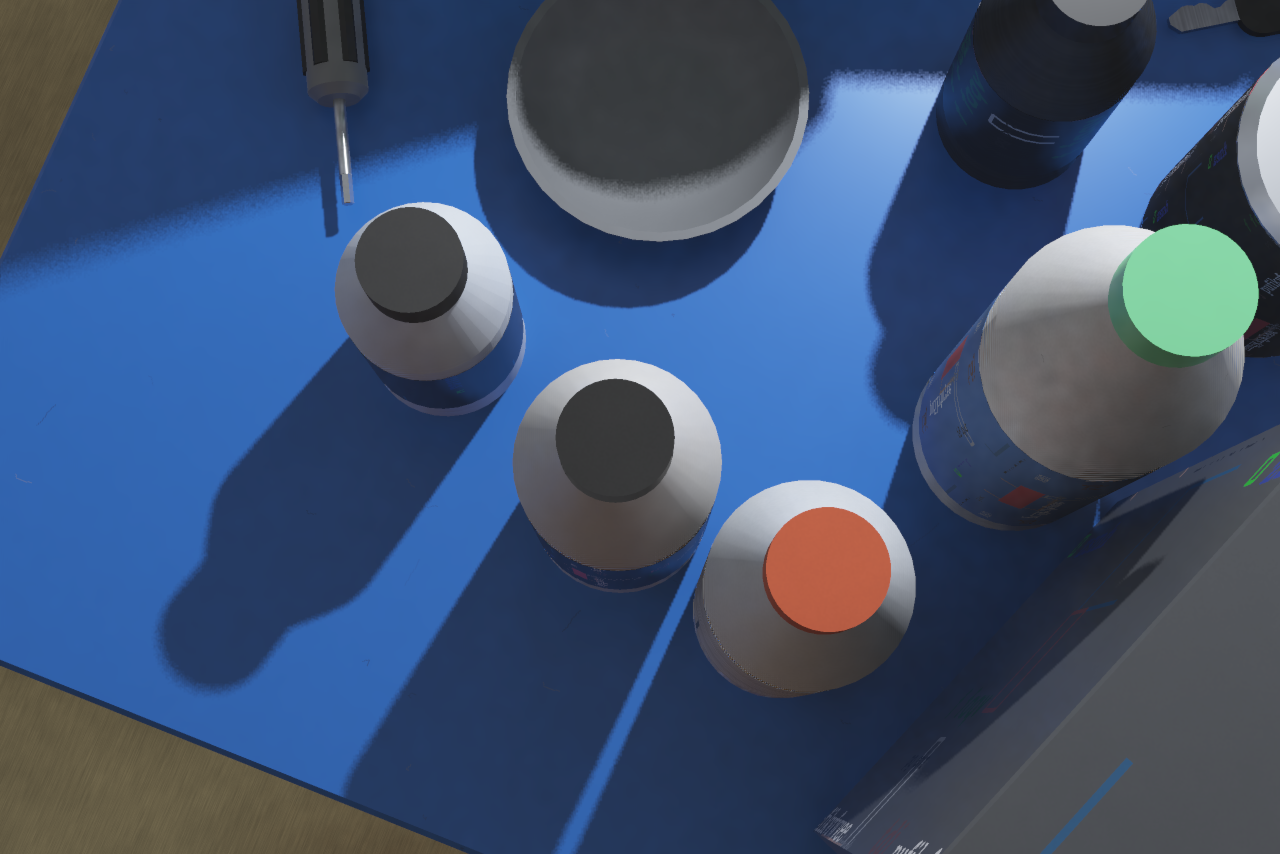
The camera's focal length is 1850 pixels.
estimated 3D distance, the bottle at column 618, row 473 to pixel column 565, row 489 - 26 mm
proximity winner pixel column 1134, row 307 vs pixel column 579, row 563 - Pixel column 1134, row 307
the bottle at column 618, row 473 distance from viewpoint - 464 mm
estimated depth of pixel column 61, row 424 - 610 mm
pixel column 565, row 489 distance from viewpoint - 486 mm
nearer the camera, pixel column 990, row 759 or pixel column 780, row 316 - Pixel column 990, row 759
